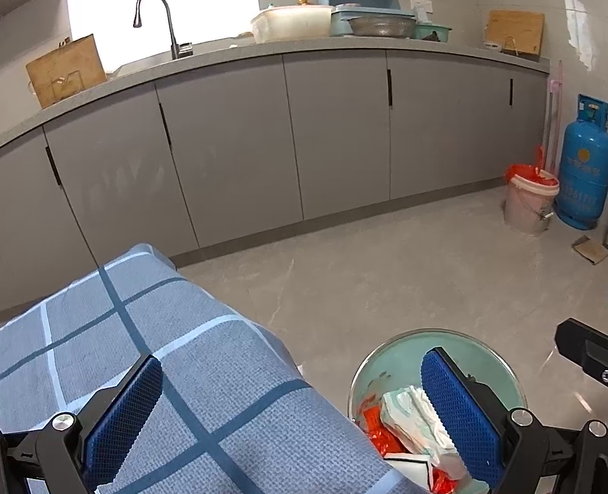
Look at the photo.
(1) Give me the depth of the point at <355, 203>.
(A) 84.6 inches (B) 138.9 inches (C) 51.5 inches (D) 228.0 inches
Solution: C
(2) Give the 3D distance separating the point at <350, 454> and the point at <300, 340>.
(A) 13.4 inches (B) 58.9 inches (C) 28.1 inches
Solution: C
(3) How far is the point at <134, 428> from the point at <64, 284>?
(A) 299.6 inches (B) 94.0 inches (C) 167.9 inches (D) 52.7 inches
Solution: D
(4) Which is further into the scene, the point at <134, 428> or the point at <395, 279>?
(A) the point at <134, 428> (B) the point at <395, 279>
Solution: B
(5) Find the depth of the point at <350, 454>.
(A) 6.9 inches (B) 4.2 inches
Solution: A
(6) Depth reading at the point at <300, 340>?
(A) 34.4 inches (B) 16.0 inches
Solution: A
(7) quick check: the point at <457, 127> or the point at <64, 284> closer to cam?
(A) the point at <64, 284> (B) the point at <457, 127>
Solution: A
(8) I want to know how far the point at <457, 127> is from the point at <355, 203>.
(A) 40.7 inches (B) 24.1 inches (C) 116.3 inches (D) 68.8 inches
Solution: B
